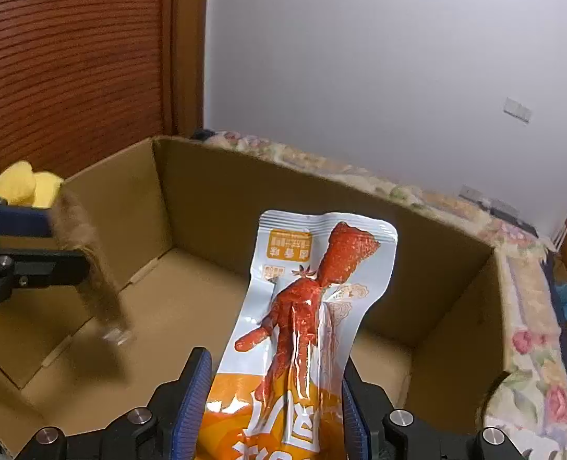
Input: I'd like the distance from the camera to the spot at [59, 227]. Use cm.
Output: 15 centimeters
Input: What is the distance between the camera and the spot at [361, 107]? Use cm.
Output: 177 centimeters
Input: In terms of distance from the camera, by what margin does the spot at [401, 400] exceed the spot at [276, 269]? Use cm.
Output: 6 centimeters
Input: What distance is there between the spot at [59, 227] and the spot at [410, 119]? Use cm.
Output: 187 centimeters
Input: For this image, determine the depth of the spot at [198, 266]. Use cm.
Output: 32 centimeters
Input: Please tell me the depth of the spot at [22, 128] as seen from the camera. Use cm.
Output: 58 centimeters
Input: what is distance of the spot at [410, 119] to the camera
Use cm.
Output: 168 centimeters
